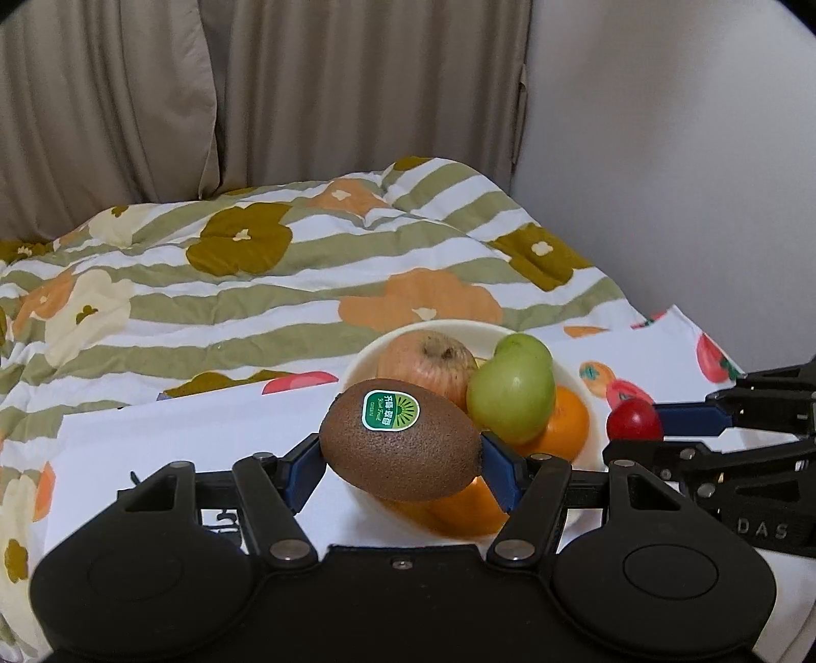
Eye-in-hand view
Give me the signed offset of the brown kiwi from the camera along each of the axes x right, y down, z forward, in meters.
[-0.001, 0.031, 0.133]

With axes x right, y down, z forward, give the vector in meters that goes from the camera to the green apple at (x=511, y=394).
[0.063, 0.023, 0.210]

